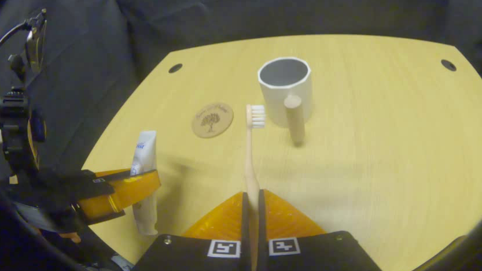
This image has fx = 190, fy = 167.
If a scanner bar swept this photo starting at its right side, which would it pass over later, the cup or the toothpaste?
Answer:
the toothpaste
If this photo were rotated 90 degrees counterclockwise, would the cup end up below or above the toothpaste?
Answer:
above
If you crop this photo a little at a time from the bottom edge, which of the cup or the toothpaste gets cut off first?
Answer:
the toothpaste
